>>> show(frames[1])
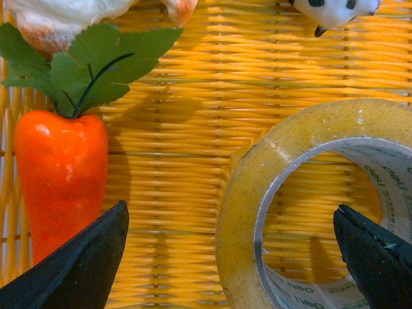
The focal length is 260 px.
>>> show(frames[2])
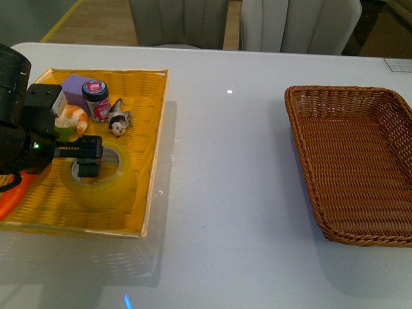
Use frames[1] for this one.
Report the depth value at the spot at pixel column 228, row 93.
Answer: 15.1 cm.
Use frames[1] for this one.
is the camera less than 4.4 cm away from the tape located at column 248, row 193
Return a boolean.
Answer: False
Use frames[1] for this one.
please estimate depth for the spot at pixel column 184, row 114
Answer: 15.2 cm.
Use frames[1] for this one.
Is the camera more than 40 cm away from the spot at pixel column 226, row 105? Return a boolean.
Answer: False
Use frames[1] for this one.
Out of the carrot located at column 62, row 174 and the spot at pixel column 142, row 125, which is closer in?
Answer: The carrot located at column 62, row 174.
